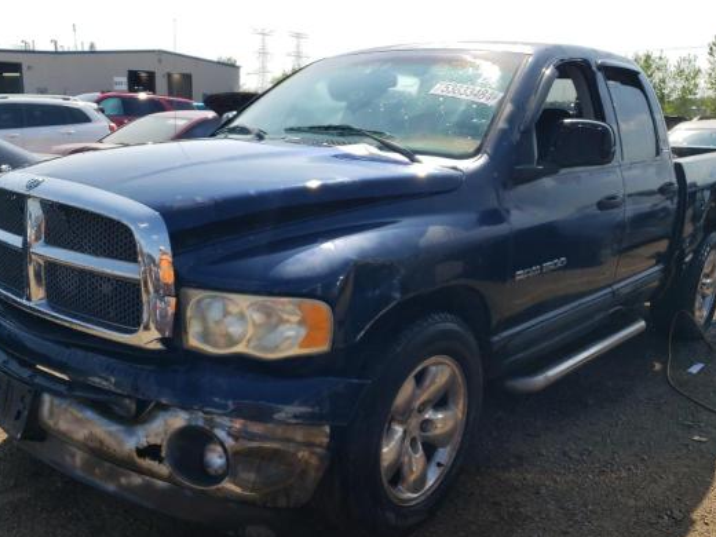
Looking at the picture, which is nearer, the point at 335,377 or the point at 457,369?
the point at 335,377

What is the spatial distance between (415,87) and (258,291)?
1.77 metres

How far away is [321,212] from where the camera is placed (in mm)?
2627

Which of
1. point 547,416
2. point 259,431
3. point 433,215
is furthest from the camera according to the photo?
point 547,416

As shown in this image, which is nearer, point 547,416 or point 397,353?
point 397,353

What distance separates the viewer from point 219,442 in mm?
2270

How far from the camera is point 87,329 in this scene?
2.51m

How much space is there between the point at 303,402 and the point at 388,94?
1919 millimetres

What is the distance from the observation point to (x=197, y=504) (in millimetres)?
2347

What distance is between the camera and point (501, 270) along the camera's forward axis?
312cm

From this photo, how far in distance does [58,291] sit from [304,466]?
1072mm

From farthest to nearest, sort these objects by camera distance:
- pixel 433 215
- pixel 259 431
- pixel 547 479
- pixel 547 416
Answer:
1. pixel 547 416
2. pixel 547 479
3. pixel 433 215
4. pixel 259 431

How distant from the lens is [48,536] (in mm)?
2853

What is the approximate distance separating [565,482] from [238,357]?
6.25ft

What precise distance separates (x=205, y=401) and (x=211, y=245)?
497 mm

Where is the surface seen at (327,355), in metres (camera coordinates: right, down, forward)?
(-0.10, 0.28, 2.36)

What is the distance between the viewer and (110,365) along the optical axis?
2407mm

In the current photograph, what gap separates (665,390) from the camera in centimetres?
475

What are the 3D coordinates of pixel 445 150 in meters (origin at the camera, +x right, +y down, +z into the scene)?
(0.38, -0.51, 3.28)

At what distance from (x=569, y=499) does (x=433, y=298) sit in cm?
122

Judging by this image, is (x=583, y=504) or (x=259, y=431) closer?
(x=259, y=431)

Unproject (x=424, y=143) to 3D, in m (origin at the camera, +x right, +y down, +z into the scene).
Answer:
(0.30, -0.56, 3.36)

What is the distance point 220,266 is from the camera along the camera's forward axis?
234 cm
